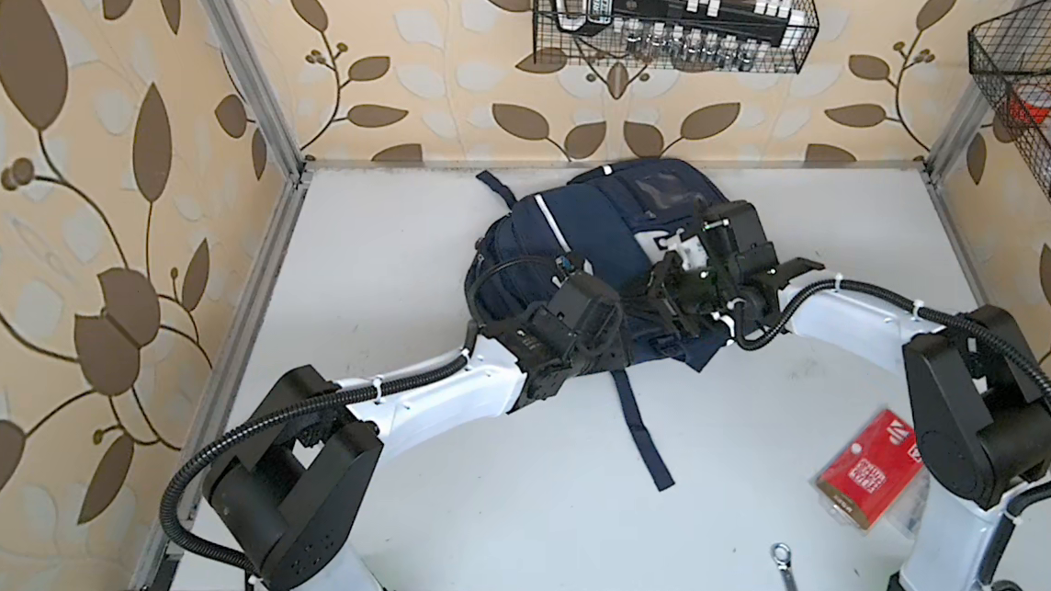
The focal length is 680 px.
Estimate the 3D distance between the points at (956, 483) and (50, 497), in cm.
87.3
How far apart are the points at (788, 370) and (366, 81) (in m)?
0.81
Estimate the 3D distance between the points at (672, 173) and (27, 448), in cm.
90.7
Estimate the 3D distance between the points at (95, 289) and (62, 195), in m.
0.12
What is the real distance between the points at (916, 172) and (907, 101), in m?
0.15
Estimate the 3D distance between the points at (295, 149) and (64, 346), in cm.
57.9
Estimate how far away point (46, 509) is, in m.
0.71
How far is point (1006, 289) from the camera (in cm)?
108.5
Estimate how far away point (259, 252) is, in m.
1.18
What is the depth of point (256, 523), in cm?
45.7
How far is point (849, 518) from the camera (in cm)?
83.9
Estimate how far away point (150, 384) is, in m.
0.87
